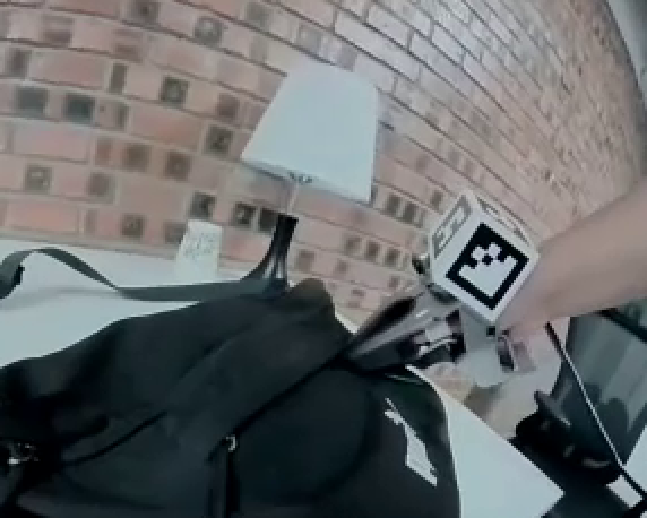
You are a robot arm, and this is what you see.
How far apart, point to point, are pixel (170, 114) and pixel (485, 401) (centimeters)?
=> 158.0 cm
which one closer to camera, pixel (342, 218) or pixel (41, 105)?
=> pixel (41, 105)
Depth-wise, which is further back, pixel (209, 322) or pixel (428, 154)?
=> pixel (428, 154)
Which is at less depth: pixel (485, 401) or pixel (170, 114)?
=> pixel (170, 114)
Please determine how far apart pixel (209, 322) and pixel (41, 105) are. [centimeters]
=> 49.5 cm
How far is pixel (453, 279) from where the picture was taken (centimeters)?
=> 28.4 cm
